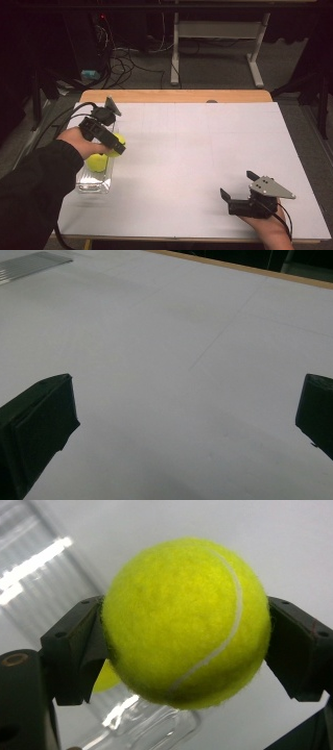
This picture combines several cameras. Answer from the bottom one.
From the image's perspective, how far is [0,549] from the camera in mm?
214

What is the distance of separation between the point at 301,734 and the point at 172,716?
15.4cm

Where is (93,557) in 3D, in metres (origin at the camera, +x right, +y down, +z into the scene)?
(-0.070, -0.065, 0.220)

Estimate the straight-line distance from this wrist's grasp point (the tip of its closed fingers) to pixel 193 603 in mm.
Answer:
28

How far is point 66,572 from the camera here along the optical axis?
0.722ft

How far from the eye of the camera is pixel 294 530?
0.228m

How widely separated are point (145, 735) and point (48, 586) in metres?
0.185

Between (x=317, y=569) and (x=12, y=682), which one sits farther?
(x=317, y=569)

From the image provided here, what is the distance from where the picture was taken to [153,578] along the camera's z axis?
8.6cm

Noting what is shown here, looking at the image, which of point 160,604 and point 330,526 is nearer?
point 160,604

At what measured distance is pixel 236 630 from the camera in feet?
0.262

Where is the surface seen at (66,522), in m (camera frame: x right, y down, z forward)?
(-0.095, -0.097, 0.214)

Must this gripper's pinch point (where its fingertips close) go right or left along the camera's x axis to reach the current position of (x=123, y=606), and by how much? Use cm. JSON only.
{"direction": "left", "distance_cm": 2.5}

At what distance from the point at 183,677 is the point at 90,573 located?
0.578 feet

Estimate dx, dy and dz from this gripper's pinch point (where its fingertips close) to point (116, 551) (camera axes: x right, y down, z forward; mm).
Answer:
(-56, -67, 113)

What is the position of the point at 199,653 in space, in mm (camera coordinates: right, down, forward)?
(11, 10, 78)

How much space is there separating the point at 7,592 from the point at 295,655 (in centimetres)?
24.6

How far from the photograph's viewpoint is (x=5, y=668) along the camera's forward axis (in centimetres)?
7.0

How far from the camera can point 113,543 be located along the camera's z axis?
220 mm

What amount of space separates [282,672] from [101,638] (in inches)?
2.94

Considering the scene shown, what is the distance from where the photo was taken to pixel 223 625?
0.079 meters

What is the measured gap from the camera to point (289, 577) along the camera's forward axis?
235 mm

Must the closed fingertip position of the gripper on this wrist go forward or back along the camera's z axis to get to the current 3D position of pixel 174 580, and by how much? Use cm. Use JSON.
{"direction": "back", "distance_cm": 2.4}

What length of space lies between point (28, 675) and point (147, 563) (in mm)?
57

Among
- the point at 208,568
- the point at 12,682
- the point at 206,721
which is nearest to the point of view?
the point at 12,682

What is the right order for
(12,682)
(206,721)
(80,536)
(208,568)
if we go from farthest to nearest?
(206,721) → (80,536) → (208,568) → (12,682)

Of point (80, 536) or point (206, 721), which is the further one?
point (206, 721)
